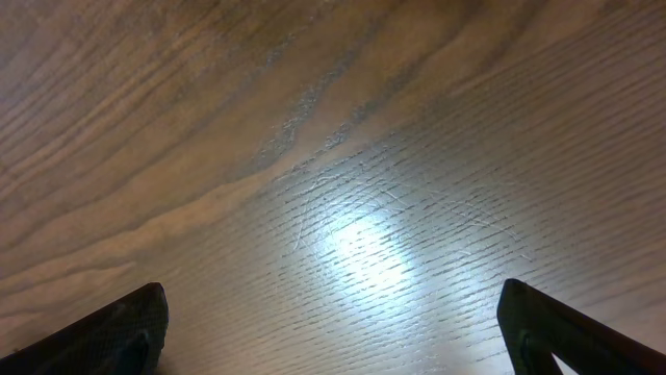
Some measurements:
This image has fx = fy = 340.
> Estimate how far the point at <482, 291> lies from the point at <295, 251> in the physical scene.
approx. 112 mm
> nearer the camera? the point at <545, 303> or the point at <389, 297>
the point at <545, 303>
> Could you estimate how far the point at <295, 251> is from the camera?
approx. 202 mm
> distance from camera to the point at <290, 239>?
approx. 199 mm
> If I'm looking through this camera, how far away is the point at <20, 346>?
approx. 272 mm
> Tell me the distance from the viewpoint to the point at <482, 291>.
approx. 196 mm
